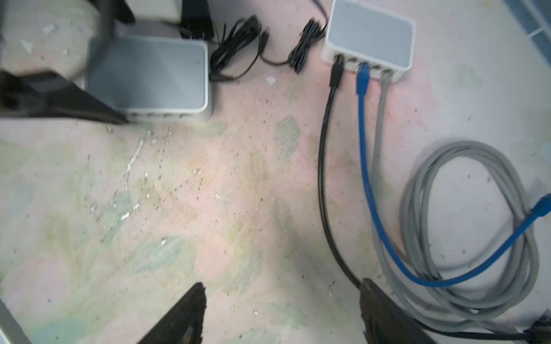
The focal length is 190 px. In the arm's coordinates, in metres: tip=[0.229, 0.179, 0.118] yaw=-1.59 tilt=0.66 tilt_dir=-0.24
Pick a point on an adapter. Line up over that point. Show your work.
Adapter: at (370, 35)
Going straight down, the gripper lands at: (260, 251)
Offset right in the image ≈ 0.124 m
Offset up in the image ≈ 0.229 m
Image right, in the arm's axes = (cos(yaw), sin(yaw)) = (cos(-1.59), sin(-1.59)) = (-0.019, -1.000)
Image up, in the arm's axes = (-sin(yaw), cos(yaw)) = (1.000, -0.019)
Move = offset right · image right + offset up · image up = 0.124 · (-0.019, -1.000) + 0.229 · (1.000, -0.019) = (0.227, -0.128) m
New position = tip + move = (0.229, 0.179) + (0.227, -0.128) = (0.456, 0.051) m
Length of the move = √(0.227² + (-0.128)²) = 0.261 m
Already lined up (within 0.02 m)? 0.261 ≥ 0.02, so no
